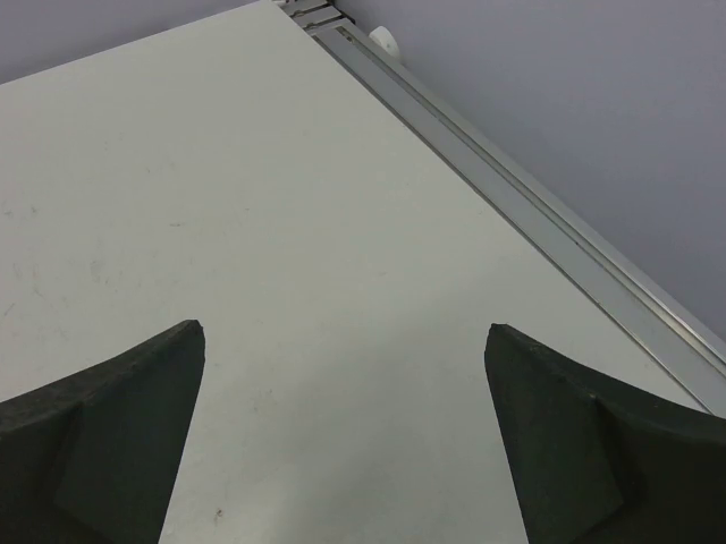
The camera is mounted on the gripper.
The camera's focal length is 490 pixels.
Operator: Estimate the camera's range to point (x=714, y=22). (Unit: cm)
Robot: approx. 23.0 centimeters
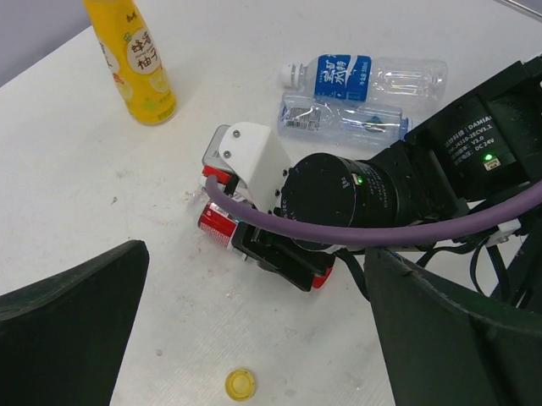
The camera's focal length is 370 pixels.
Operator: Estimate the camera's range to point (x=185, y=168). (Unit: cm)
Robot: approx. 48.6 centimeters
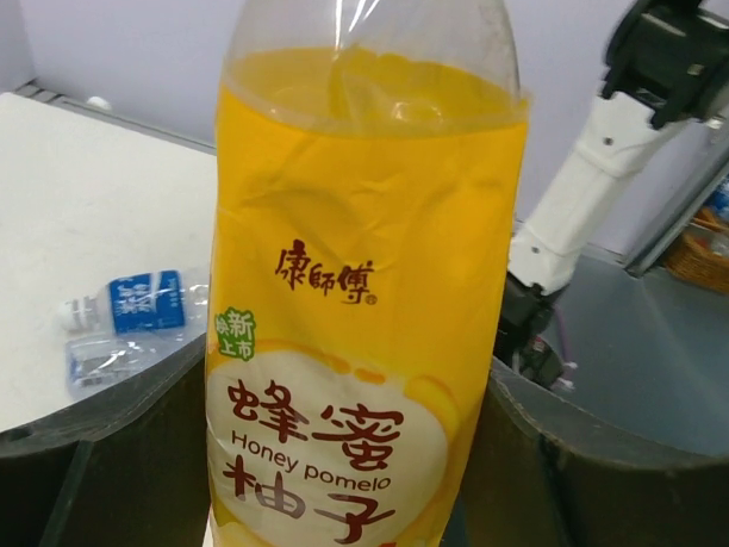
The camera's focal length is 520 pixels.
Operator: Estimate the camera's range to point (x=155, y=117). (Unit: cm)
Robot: approx. 85.5 centimeters
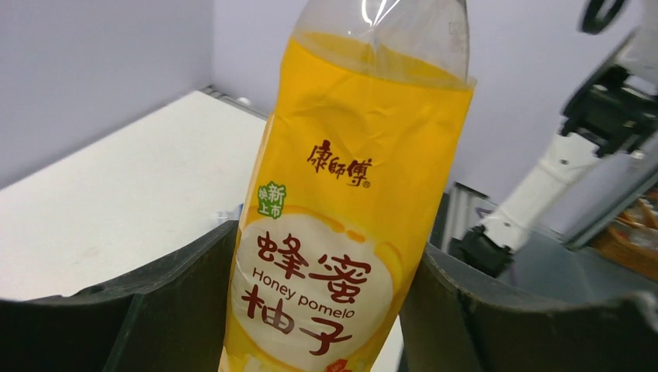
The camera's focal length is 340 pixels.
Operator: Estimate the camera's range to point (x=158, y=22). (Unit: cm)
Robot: approx. 70.8 centimeters
